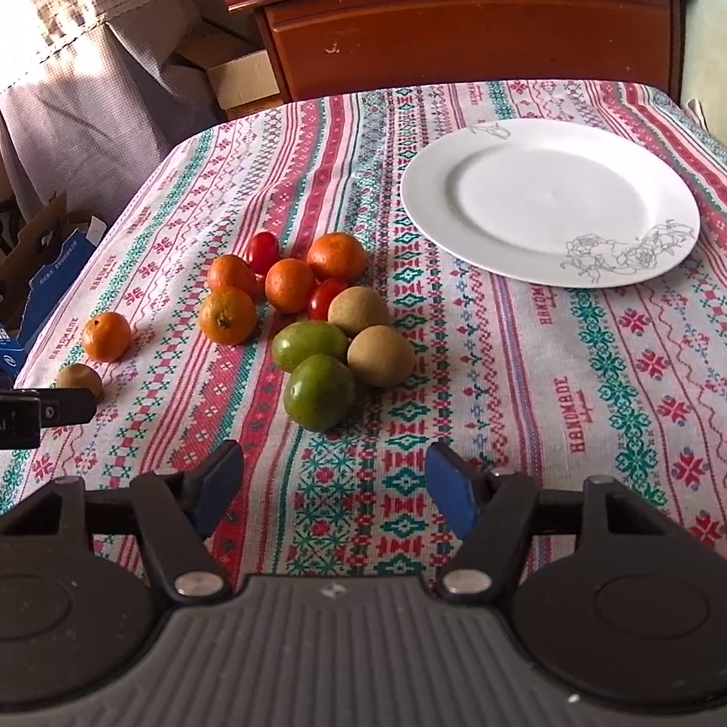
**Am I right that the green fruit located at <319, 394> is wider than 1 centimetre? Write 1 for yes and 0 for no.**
1

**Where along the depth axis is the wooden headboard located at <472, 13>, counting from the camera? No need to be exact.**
34 centimetres.

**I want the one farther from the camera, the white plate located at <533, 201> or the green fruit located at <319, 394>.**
The white plate, by depth.

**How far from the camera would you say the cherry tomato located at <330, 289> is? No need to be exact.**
Roughly 24 centimetres from the viewpoint.

